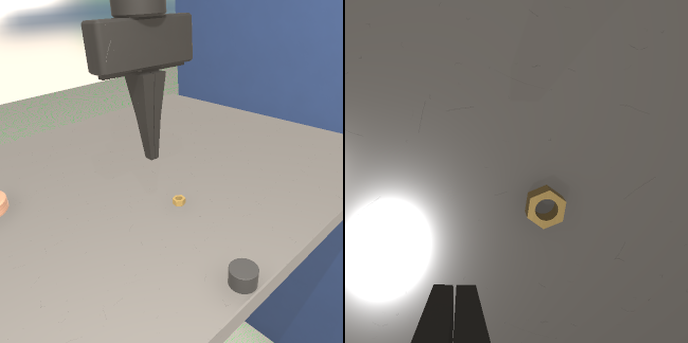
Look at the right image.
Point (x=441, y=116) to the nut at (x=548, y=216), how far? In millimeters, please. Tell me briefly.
Straight line: 80mm.
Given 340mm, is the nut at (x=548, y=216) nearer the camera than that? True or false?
True.
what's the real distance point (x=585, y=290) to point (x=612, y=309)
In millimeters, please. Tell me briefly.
Around 21mm, point to point.
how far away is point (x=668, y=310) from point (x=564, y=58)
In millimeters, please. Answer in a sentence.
It's about 162mm.
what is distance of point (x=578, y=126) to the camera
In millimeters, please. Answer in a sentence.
That's 220mm.
